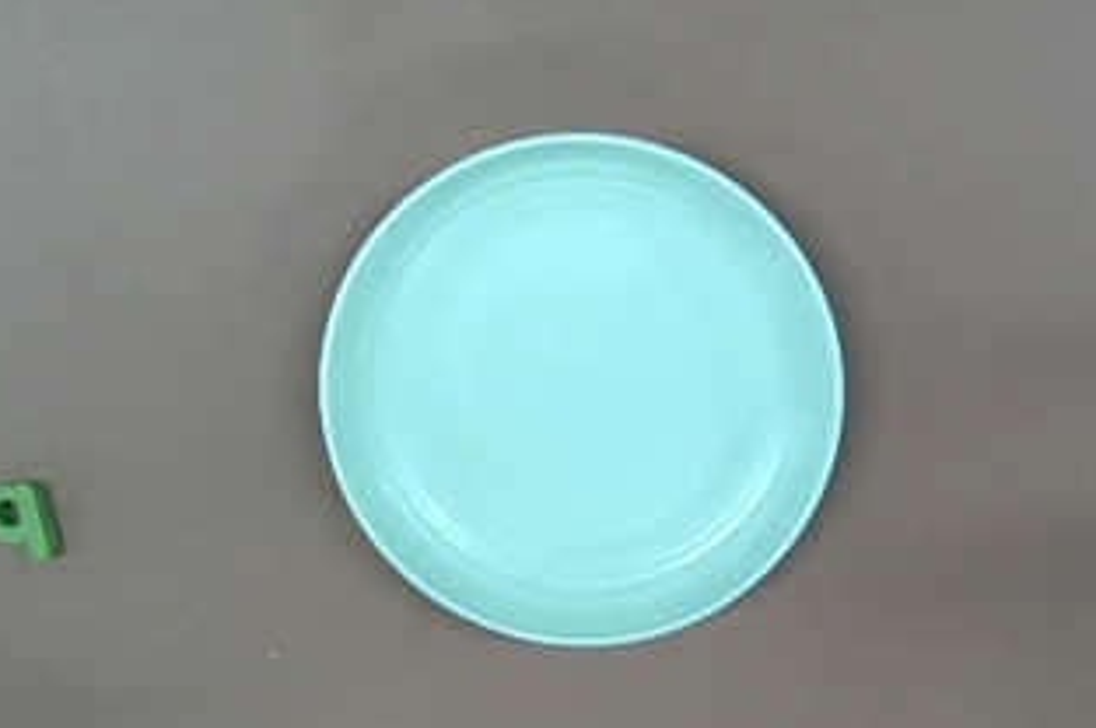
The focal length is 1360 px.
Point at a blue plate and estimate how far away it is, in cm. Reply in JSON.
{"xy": [579, 376], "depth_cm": 53.4}
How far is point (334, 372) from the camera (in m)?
0.513
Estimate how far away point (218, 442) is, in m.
0.541
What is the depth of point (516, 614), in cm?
54.3
